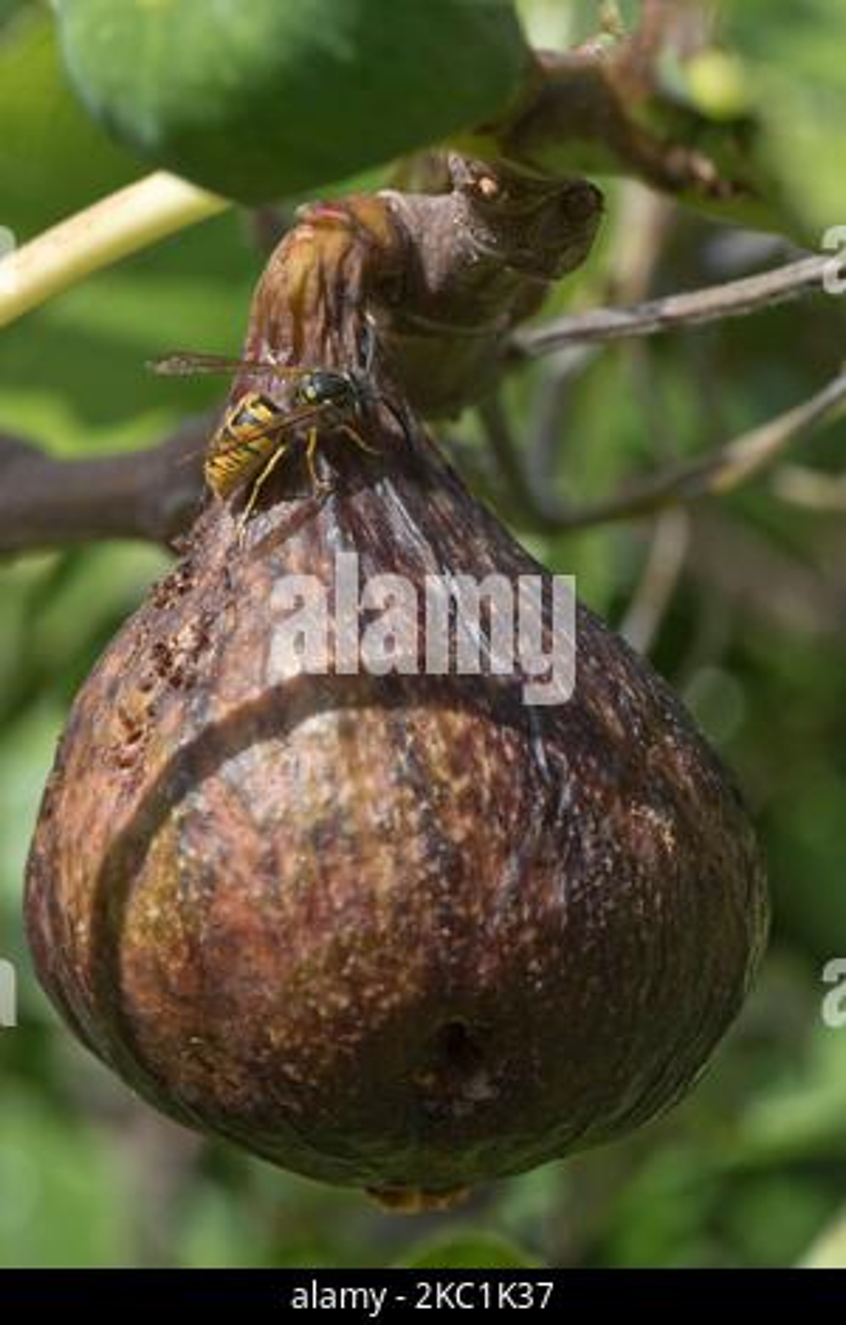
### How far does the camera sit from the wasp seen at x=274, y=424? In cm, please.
28 centimeters

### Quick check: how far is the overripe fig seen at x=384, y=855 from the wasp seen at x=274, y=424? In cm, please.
3 centimeters

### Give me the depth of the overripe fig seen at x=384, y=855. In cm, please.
27 centimeters

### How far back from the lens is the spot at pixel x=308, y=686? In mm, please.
276 millimeters

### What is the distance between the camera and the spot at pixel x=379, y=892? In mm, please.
271 millimeters

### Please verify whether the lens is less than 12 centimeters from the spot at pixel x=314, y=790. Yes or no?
No

